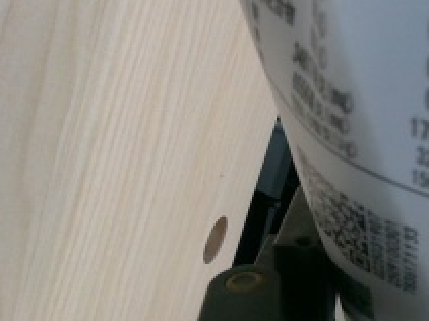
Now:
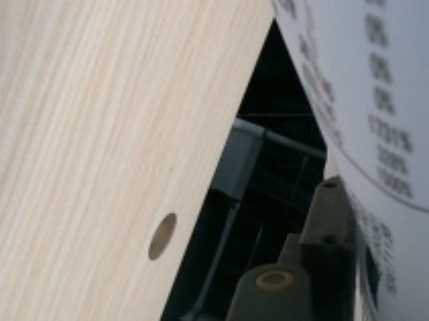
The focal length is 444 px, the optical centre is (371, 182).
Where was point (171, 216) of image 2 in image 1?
[222, 220]
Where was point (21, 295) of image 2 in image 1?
[96, 303]
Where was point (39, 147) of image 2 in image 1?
[106, 161]
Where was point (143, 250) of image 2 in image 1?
[199, 255]
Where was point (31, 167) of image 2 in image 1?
[100, 181]
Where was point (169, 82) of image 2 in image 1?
[217, 89]
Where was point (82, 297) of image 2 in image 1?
[147, 302]
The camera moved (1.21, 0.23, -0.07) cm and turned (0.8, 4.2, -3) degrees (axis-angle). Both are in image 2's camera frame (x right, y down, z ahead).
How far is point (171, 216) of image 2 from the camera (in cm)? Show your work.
In image 1: (222, 220)
Lens distortion: small
With the camera's turn undone = (222, 220) rotated by (-0.8, -4.2, 3) degrees = (183, 218)
Parallax in x = 183 - 171 = 12 px
Pixels from centre = 183 - 371 = -188 px
Depth = (focal length * move right - pixels from centre * move ahead) / parallax = (444 * 1.21 - (-188) * (-0.07)) / 12 = (537.24 - 13.16) / 12 = 524.08 / 12 = 43.7 cm
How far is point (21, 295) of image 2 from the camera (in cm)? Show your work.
In image 1: (96, 303)
Lens distortion: small
With the camera's turn undone = (96, 303) rotated by (-0.8, -4.2, 3) degrees = (41, 300)
Parallax in x = 41 - 21 = 20 px
Pixels from centre = 41 - 371 = -330 px
Depth = (focal length * move right - pixels from centre * move ahead) / parallax = (444 * 1.21 - (-330) * (-0.07)) / 20 = (537.24 - 23.1) / 20 = 514.14 / 20 = 25.7 cm
